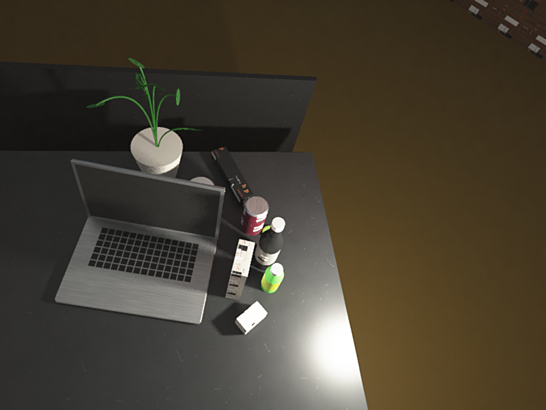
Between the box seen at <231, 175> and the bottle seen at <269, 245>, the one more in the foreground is the bottle.
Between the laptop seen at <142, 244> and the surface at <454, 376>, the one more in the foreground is the laptop seen at <142, 244>.
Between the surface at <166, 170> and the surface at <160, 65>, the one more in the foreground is the surface at <166, 170>.
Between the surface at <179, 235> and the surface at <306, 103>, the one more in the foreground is the surface at <179, 235>.
